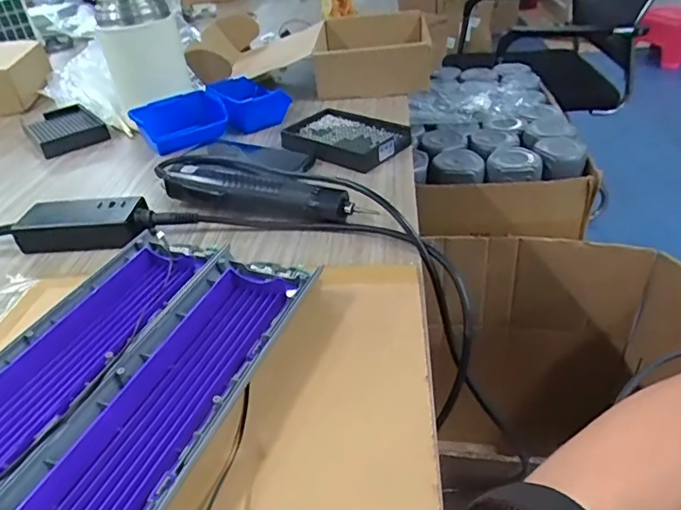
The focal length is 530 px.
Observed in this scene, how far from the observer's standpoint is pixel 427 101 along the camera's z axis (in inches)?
45.17

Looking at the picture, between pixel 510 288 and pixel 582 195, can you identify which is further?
pixel 510 288

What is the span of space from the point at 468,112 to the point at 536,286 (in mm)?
392

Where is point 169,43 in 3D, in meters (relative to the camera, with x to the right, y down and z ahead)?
(-0.239, -0.297, 0.740)

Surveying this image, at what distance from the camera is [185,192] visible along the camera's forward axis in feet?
1.808

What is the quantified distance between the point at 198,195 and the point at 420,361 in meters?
0.311

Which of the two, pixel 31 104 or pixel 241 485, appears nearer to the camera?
pixel 241 485

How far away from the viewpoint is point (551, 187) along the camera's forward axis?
2.735ft

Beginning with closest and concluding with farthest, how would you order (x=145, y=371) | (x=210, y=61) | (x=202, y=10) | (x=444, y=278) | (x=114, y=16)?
(x=145, y=371) → (x=444, y=278) → (x=114, y=16) → (x=210, y=61) → (x=202, y=10)

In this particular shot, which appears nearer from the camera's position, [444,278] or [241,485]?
[241,485]

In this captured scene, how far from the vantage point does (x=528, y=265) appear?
0.896m

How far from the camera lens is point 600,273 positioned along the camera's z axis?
88.3 centimetres

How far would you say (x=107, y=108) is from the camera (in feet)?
2.650

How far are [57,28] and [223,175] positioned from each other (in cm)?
123.1

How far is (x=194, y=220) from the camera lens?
0.523 meters

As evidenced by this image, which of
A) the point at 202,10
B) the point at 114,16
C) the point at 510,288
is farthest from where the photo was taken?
the point at 202,10

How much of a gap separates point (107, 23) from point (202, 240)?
1.300 ft

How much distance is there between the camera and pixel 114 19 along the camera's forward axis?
0.714 metres

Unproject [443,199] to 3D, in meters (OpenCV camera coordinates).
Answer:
(0.169, -0.091, 0.868)

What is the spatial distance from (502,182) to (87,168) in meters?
0.610

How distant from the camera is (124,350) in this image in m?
0.337

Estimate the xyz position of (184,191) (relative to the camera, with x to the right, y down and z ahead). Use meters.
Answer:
(-0.163, -0.066, 0.551)

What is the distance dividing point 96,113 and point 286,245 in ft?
1.615
